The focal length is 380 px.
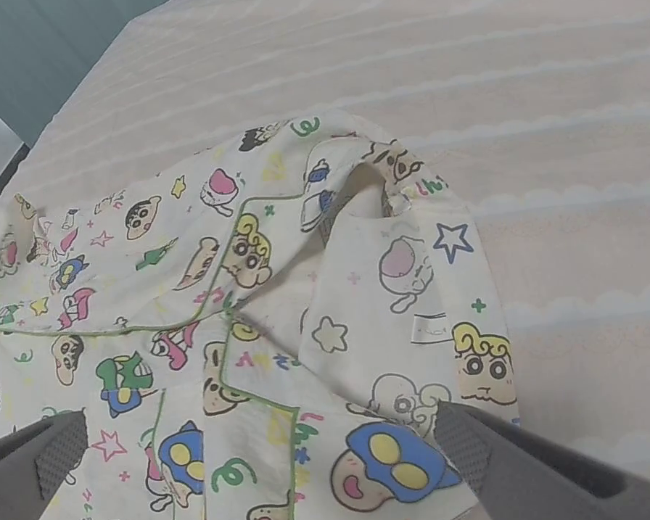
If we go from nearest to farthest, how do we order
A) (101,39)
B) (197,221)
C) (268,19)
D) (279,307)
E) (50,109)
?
(279,307) < (197,221) < (268,19) < (101,39) < (50,109)

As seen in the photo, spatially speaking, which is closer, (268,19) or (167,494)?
(167,494)

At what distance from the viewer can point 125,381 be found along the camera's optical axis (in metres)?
0.236

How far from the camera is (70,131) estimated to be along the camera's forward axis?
60.7 centimetres

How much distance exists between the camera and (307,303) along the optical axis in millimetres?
244

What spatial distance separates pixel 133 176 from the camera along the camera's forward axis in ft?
1.345

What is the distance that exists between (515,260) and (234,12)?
702 millimetres

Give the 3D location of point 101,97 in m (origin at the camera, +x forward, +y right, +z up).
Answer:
(0.648, -0.460, 0.340)

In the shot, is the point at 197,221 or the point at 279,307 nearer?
the point at 279,307

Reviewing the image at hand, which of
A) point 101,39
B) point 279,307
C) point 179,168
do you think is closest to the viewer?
point 279,307

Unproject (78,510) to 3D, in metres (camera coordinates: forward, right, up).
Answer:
(0.193, -0.156, -0.176)

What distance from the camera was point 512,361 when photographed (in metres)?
0.195

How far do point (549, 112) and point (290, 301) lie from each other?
255mm

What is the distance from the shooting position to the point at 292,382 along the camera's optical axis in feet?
0.628

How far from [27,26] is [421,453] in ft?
6.947

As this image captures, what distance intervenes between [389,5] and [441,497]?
54.1 cm

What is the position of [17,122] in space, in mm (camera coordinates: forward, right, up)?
(1671, -1815, 809)

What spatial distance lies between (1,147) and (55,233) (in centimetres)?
213.7

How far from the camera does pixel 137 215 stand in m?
0.361

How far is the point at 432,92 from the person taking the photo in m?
0.331

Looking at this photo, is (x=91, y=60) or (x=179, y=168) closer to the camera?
(x=179, y=168)

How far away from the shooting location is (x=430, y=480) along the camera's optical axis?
0.499 ft

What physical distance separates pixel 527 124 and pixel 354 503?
0.286 m
